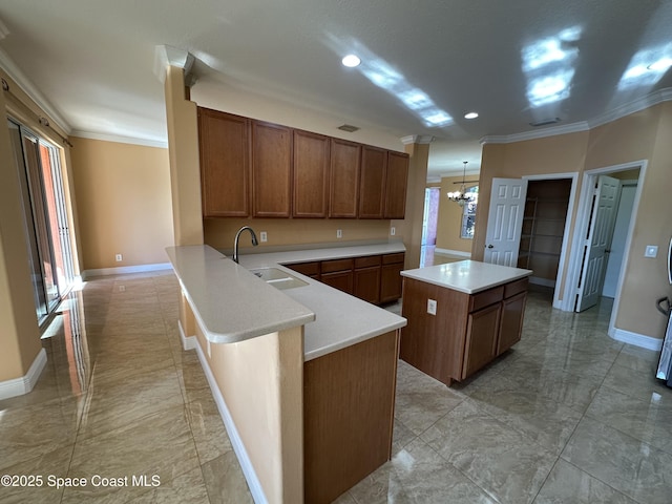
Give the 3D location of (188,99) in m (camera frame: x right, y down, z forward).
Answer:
(-1.37, -1.42, 2.54)

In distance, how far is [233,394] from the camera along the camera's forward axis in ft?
5.40

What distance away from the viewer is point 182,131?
96.0 inches

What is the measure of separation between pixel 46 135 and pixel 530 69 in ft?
18.8

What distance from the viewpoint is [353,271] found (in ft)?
11.8

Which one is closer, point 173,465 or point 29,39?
point 173,465

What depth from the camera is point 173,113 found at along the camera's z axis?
2391 mm

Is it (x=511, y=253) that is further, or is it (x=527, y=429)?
(x=511, y=253)

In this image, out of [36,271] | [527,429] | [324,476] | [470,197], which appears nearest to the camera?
[324,476]

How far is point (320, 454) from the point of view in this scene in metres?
1.26

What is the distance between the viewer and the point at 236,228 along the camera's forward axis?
10.8 ft

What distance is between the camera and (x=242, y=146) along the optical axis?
2820 mm

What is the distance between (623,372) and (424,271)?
6.89ft

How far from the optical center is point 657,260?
9.71 ft

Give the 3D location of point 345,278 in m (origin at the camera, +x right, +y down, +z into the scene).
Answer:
(0.13, 0.35, 3.54)

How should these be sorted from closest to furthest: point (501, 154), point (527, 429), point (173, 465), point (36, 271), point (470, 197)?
point (173, 465) < point (527, 429) < point (36, 271) < point (501, 154) < point (470, 197)

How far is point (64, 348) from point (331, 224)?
3.26 meters

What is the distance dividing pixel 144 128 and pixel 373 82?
406 centimetres

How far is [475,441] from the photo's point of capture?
5.71ft

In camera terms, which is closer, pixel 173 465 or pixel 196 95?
pixel 173 465

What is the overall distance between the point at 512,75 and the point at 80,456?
4.29m

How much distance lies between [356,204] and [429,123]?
5.12 ft

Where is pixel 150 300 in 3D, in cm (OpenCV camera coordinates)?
(-277, 73, 407)
